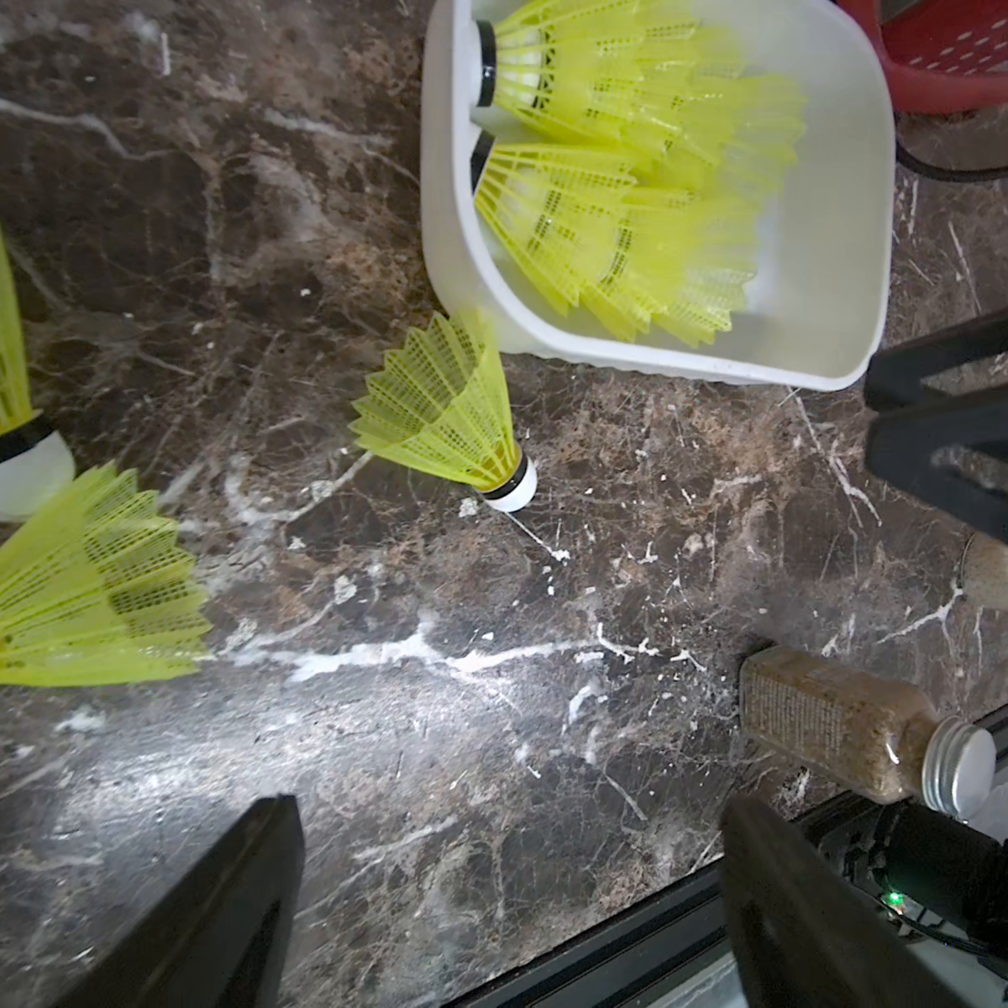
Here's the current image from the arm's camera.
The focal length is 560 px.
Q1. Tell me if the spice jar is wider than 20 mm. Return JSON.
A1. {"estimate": true}

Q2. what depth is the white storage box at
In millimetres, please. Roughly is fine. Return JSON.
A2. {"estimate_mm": 323}

